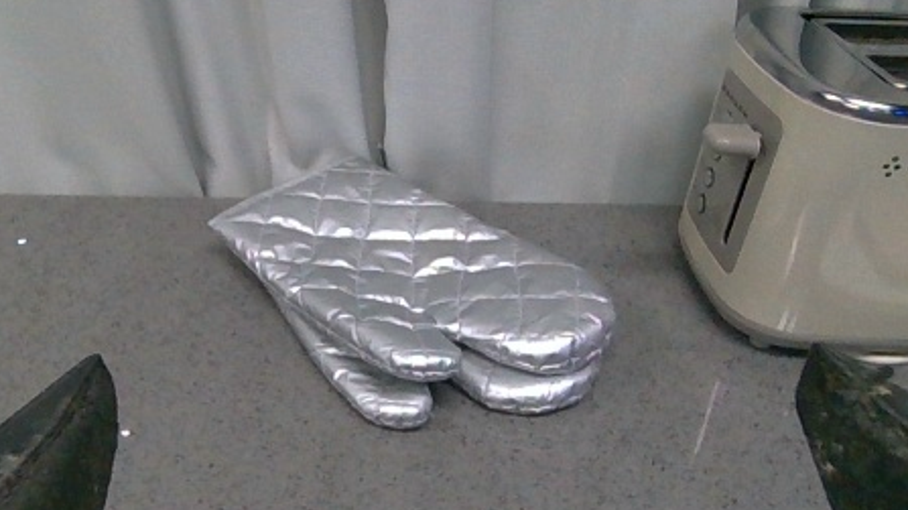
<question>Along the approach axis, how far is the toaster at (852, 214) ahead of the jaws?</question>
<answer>32.3 centimetres.</answer>
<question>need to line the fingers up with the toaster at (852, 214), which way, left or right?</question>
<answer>From what I can see, right.</answer>
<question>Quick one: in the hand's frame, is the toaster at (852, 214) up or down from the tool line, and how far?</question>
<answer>Shift 15.8 centimetres down.</answer>
